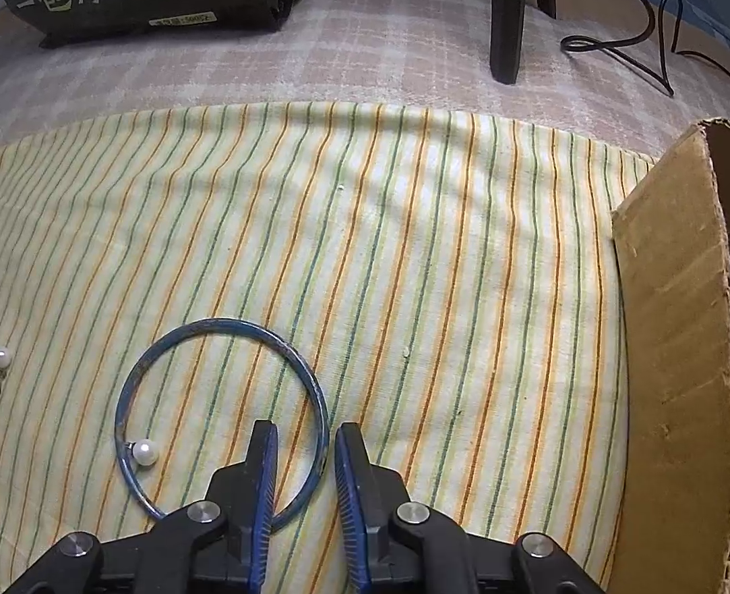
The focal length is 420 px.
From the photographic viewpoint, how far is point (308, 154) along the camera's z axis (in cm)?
15.5

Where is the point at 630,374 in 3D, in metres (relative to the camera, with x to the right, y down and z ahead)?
(0.092, 0.024, 0.119)

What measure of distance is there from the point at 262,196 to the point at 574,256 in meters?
0.118

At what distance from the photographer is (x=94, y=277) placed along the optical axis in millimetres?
136

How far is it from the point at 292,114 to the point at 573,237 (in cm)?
12.3

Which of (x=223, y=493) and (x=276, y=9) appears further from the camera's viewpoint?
(x=276, y=9)

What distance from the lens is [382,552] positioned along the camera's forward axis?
69mm

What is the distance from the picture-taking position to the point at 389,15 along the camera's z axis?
0.207 meters

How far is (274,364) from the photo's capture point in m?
0.125

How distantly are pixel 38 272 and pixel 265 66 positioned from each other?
0.147 metres

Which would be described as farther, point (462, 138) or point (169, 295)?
point (462, 138)

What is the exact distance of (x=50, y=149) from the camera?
0.539ft

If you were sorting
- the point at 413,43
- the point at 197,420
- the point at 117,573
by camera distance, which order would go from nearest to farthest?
the point at 117,573 < the point at 197,420 < the point at 413,43

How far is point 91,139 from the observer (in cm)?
16.5

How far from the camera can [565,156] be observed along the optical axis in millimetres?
157

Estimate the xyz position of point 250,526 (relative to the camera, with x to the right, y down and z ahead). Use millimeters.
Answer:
(-21, 45, 70)

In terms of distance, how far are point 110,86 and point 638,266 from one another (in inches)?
10.60

